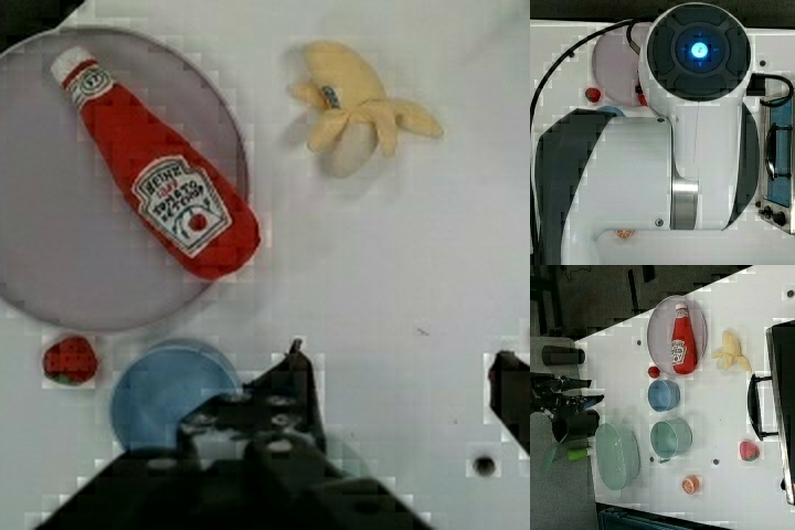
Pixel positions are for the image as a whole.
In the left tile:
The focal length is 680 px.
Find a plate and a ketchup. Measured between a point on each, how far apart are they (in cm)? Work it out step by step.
Plate: pixel (2, 221), depth ≈ 55.5 cm
Ketchup: pixel (160, 188), depth ≈ 51.1 cm
Difference across the image ≈ 13.6 cm
Depth difference = 55.5 - 51.1 = 4.4 cm
Distance = √(difference across the image² + depth difference²) = √(13.6² + 4.4²) = 14.3 cm
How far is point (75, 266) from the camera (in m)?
0.567
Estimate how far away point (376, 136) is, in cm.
57.7
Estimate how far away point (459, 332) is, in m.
0.581
